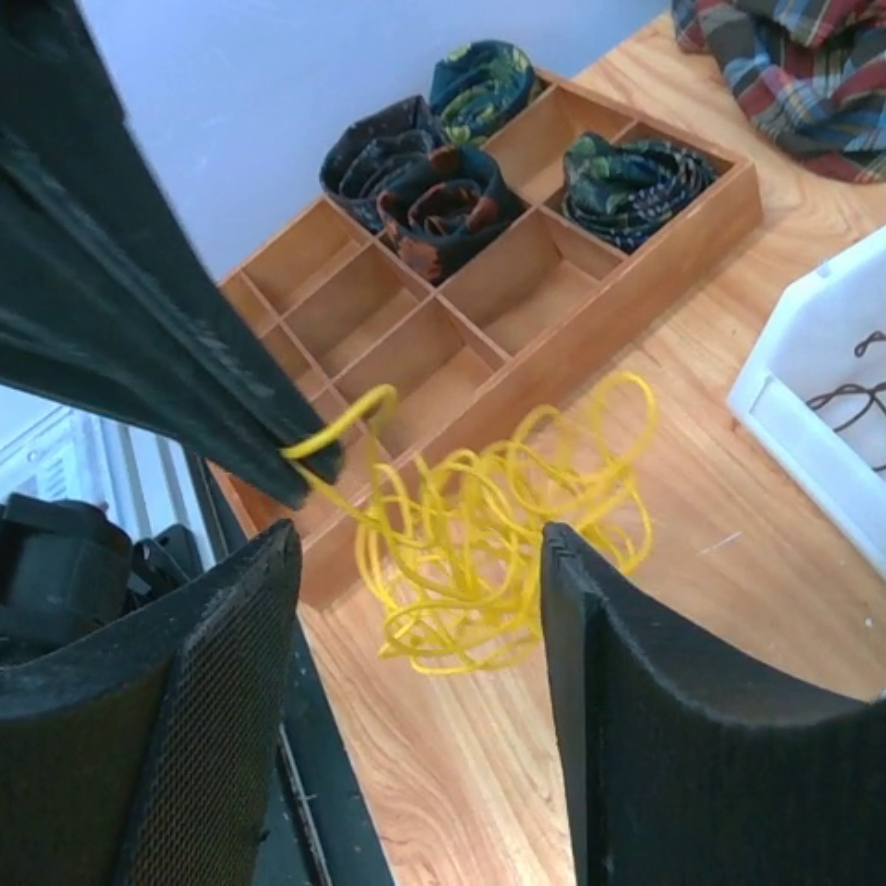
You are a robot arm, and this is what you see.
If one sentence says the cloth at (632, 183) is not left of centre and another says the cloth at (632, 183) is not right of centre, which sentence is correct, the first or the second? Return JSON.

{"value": "the first"}

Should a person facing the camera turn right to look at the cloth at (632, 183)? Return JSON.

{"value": "no"}

